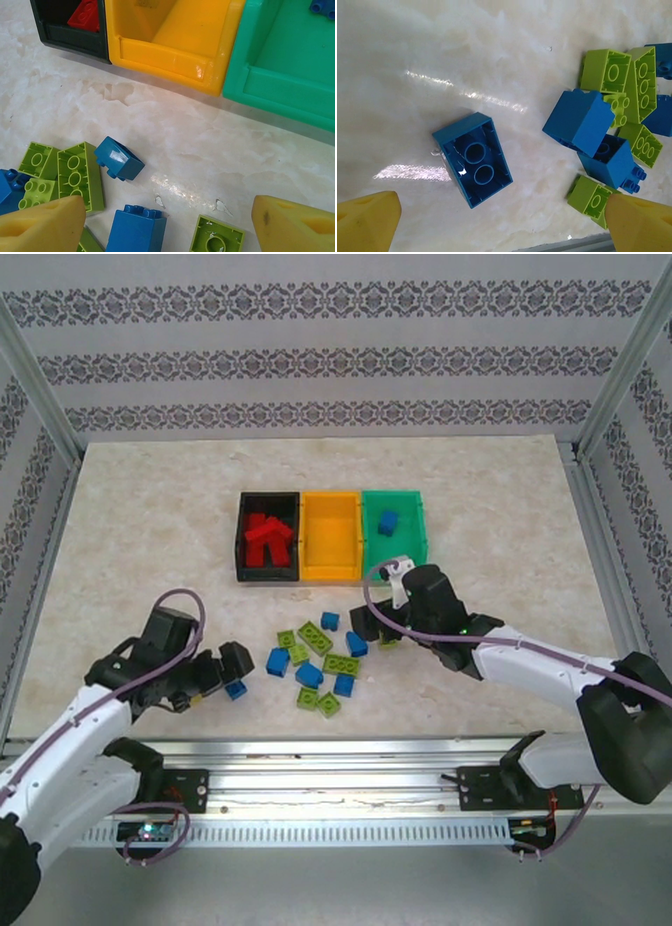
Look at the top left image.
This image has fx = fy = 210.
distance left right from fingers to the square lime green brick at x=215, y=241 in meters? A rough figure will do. 0.03 right
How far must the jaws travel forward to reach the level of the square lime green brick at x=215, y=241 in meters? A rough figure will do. 0.02
